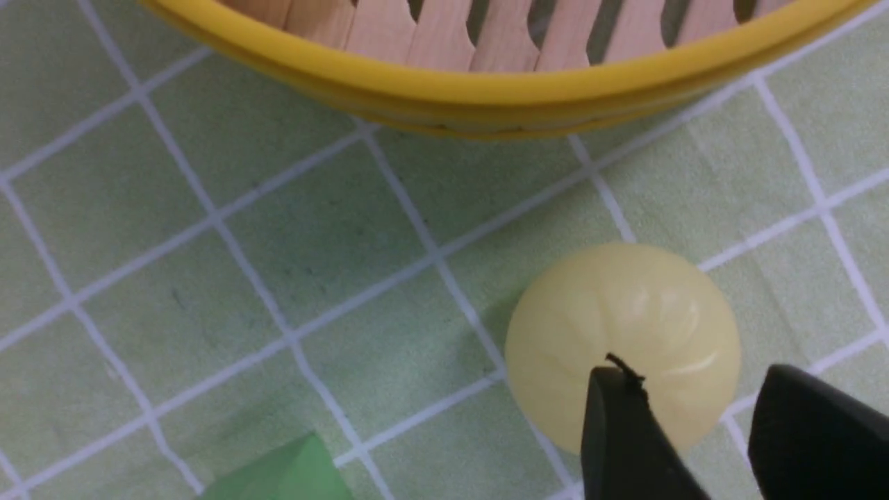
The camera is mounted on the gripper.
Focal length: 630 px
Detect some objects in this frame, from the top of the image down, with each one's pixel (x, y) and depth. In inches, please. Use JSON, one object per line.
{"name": "yellow basket", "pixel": [474, 105], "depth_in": 4.2}
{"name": "beige round disc", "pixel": [651, 308], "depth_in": 5.5}

